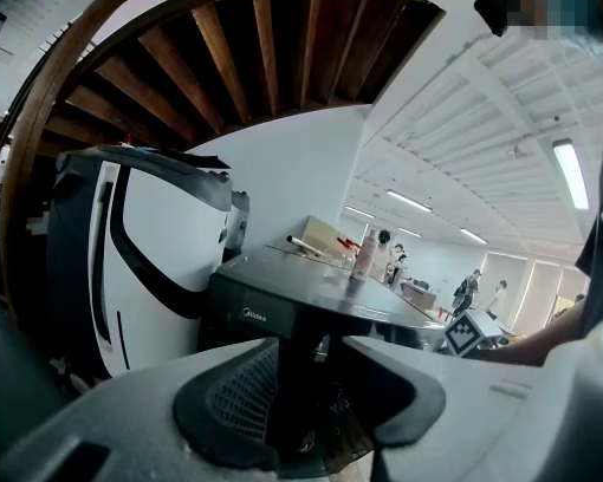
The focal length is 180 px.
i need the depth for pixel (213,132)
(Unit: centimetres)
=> about 148 centimeters
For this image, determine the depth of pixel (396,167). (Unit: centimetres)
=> about 292 centimeters
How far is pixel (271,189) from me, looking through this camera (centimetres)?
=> about 169 centimeters
